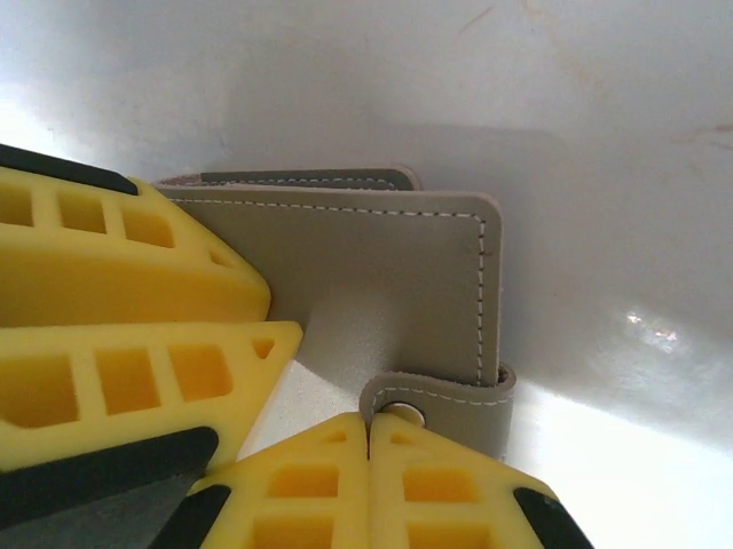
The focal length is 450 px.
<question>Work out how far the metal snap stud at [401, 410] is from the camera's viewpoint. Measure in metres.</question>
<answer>0.090 metres</answer>
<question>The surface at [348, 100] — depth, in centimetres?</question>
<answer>9.0 centimetres</answer>
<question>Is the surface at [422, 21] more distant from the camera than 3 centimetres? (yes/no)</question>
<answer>yes</answer>
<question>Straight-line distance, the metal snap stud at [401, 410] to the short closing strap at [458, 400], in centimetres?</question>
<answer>1.2 centimetres</answer>
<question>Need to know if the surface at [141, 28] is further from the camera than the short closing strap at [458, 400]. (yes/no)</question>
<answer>yes</answer>
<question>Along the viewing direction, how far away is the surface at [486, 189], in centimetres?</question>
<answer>8.5 centimetres</answer>
